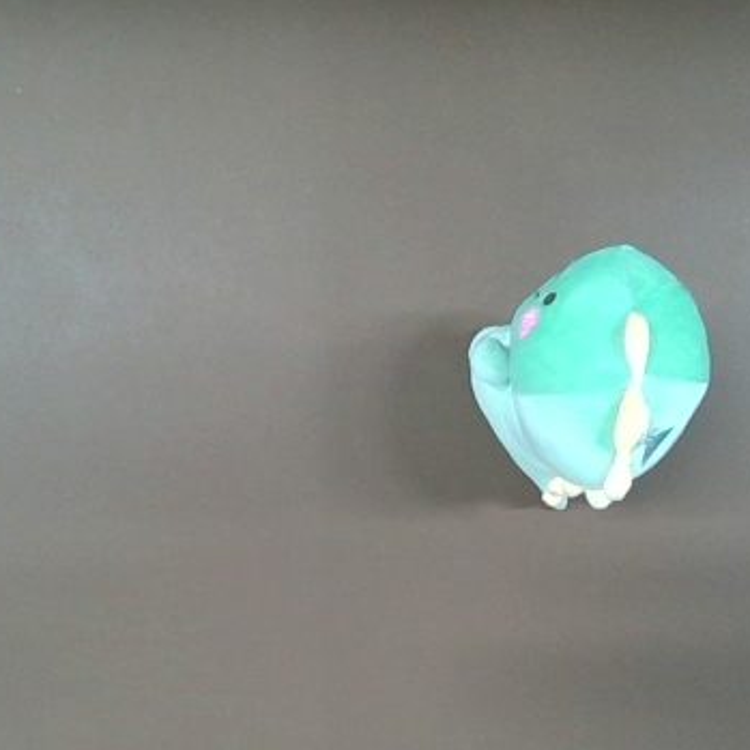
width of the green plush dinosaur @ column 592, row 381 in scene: 10.9 cm
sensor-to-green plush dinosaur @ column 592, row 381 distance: 42.2 cm
